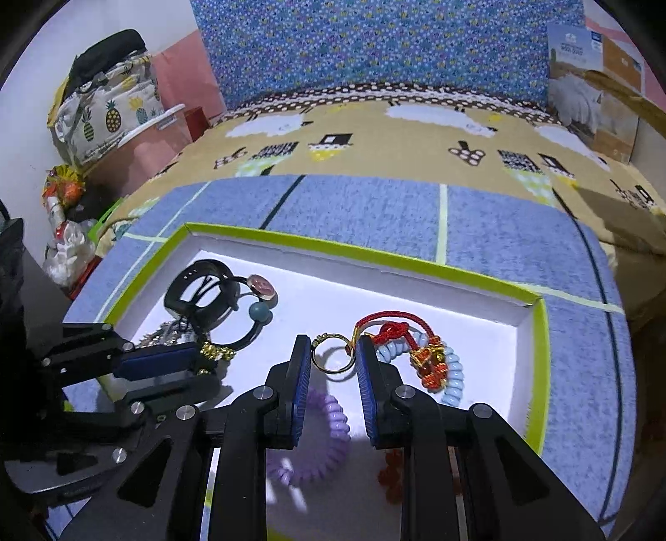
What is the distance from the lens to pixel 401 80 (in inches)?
34.07

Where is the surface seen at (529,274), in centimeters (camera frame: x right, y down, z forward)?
(14.6, -0.3, 14.8)

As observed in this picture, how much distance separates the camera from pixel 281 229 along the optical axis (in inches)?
8.73

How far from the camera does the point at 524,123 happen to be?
1.908ft

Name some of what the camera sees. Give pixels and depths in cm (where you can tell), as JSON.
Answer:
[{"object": "sheep-patterned blanket", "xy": [416, 137], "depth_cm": 49.4}, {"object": "gold ring", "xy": [333, 354]}, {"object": "bed", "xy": [374, 124], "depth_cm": 58.0}, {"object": "blue flowered cloth", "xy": [374, 45]}]

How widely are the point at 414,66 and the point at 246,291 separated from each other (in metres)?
1.20

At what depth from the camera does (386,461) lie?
3.82 inches

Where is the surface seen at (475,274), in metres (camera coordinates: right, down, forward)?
(0.077, -0.003, 0.121)

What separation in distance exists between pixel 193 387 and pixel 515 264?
0.22 metres

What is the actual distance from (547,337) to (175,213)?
394mm

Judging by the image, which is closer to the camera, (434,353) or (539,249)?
(434,353)

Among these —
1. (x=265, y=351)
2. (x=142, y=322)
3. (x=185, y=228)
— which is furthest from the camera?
(x=185, y=228)

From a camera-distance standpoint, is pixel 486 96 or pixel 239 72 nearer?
pixel 486 96

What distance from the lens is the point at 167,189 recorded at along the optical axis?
0.51 metres

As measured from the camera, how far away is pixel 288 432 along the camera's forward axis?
6.5 cm

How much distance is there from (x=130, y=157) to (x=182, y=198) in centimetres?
75.5

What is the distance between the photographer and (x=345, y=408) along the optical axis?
0.391 feet

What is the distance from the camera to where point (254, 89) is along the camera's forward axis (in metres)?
1.01
